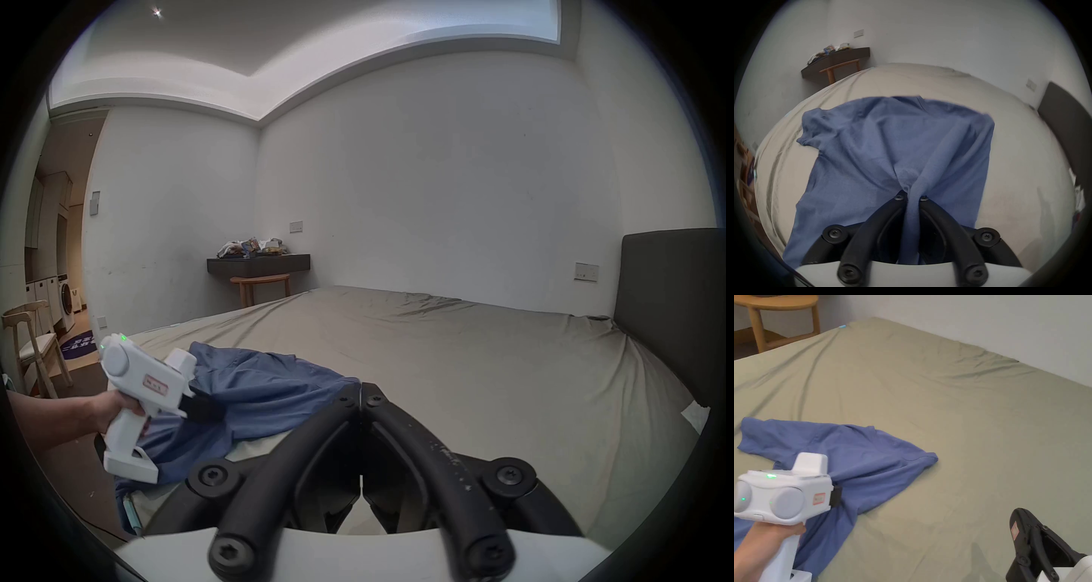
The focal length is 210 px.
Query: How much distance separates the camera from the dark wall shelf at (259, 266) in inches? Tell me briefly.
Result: 56.3 inches or so.
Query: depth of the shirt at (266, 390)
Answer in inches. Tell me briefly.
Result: I'd estimate 13.8 inches.
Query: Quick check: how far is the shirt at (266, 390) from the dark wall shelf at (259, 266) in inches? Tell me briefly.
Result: ~50.2 inches
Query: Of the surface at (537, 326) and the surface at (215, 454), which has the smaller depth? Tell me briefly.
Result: The surface at (215, 454), by the look of it.
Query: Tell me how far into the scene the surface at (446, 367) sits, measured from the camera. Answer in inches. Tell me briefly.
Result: 20.6 inches from the camera.
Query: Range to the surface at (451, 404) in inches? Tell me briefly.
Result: The depth is 15.0 inches.
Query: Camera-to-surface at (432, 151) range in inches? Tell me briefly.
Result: It's 44.7 inches away.
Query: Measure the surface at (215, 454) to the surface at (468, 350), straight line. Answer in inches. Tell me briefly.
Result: Approximately 27.4 inches.
